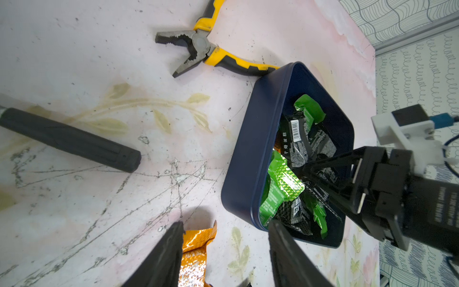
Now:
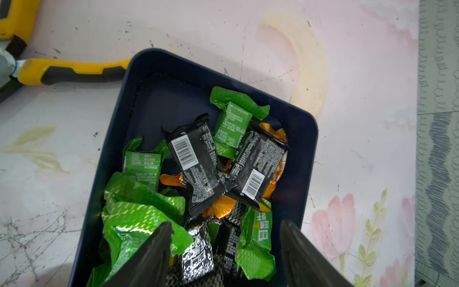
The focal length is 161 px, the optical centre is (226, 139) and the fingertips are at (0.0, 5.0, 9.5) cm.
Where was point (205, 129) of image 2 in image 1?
[305, 120]
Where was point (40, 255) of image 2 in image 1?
[186, 195]
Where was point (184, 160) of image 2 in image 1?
[294, 135]
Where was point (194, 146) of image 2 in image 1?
[300, 128]
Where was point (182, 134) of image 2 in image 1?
[295, 118]
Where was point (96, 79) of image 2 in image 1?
[240, 71]
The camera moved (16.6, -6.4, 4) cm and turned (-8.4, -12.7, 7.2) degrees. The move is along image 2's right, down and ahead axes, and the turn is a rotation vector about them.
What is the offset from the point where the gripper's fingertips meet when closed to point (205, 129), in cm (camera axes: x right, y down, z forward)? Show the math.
Same point in image 1: (305, 120)
Lens distortion: small
Corrected for the turn = (305, 120) rotated by (8.4, 12.7, -7.2) degrees = (354, 76)
Shift in x = 354 - 205 = 149 px
Pixels from centre = 354 - 226 = 128 px
Depth = (focal length * move right - pixels from centre * move ahead) / shift = (161 * 16.6 - 128 * 4) / 149 = (2672.6 - 512) / 149 = 2160.6 / 149 = 14.5 cm
Right of the camera = (x - centre x) * depth / focal length = (205 - 226) * 14.5 / 161 = -1.9 cm
Down from the camera = (y - centre y) * depth / focal length = (129 - 139) * 14.5 / 161 = -0.9 cm
Offset = (right, down, depth) - fingertips = (-1.9, -0.9, 14.5) - (0.0, 5.0, 9.5) = (-1.9, -5.9, 5.0) cm
Between the fingers? no
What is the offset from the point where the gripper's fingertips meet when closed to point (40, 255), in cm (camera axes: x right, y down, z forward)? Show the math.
Same point in image 1: (186, 195)
Lens distortion: small
Corrected for the turn = (186, 195) rotated by (8.4, 12.7, -7.2) degrees = (229, 171)
Shift in x = 229 - 40 = 189 px
Pixels from centre = 229 - 226 = 3 px
Depth = (focal length * move right - pixels from centre * move ahead) / shift = (161 * 16.6 - 3 * 4) / 189 = (2672.6 - 12) / 189 = 2660.6 / 189 = 14.1 cm
Right of the camera: about -16.4 cm
Down from the camera: about 9.6 cm
Offset = (right, down, depth) - fingertips = (-16.4, 9.6, 14.1) - (0.0, 5.0, 9.5) = (-16.4, 4.6, 4.6) cm
Between the fingers? no
